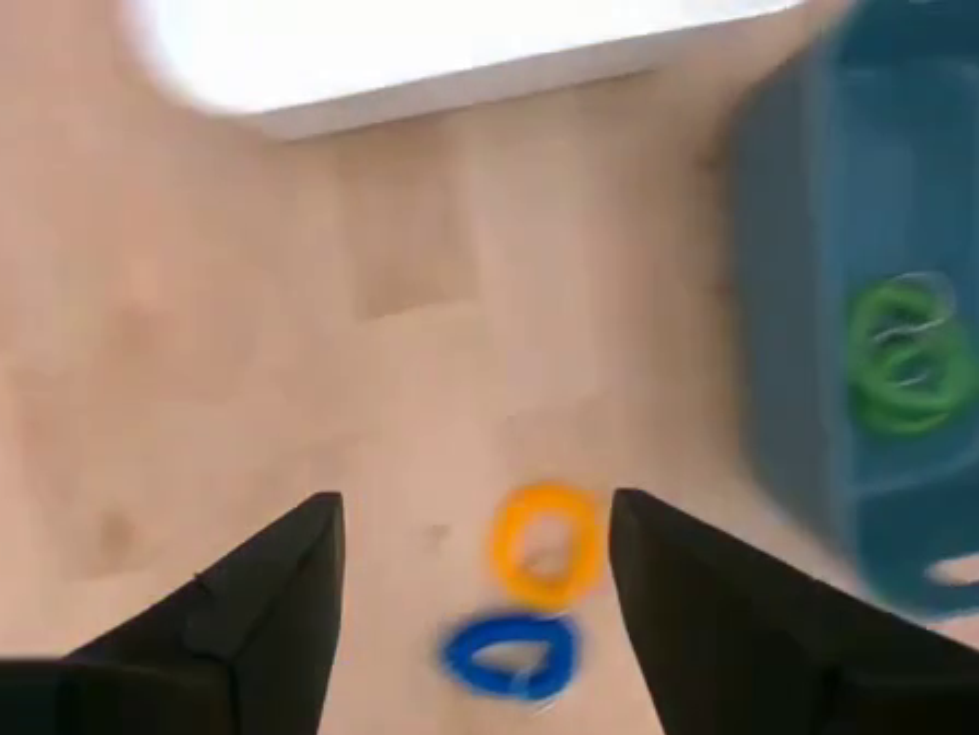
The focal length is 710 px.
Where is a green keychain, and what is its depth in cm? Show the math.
Pixel: (903, 351)
Edge pixels: (905, 276), (921, 433)
Size in pixels = √((921 - 905)² + (433 - 276)²) = 158 px
Physical size ≈ 6.5 cm
Distance from the camera = focal length × physical size / size in pixels = 710 × 6.5 / 158 = 29.2 cm
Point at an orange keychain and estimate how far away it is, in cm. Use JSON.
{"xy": [545, 539], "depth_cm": 29.4}
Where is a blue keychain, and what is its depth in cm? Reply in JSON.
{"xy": [510, 655], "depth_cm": 29.8}
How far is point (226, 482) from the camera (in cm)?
27.9
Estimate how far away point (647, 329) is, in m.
0.283
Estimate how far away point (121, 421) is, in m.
0.272
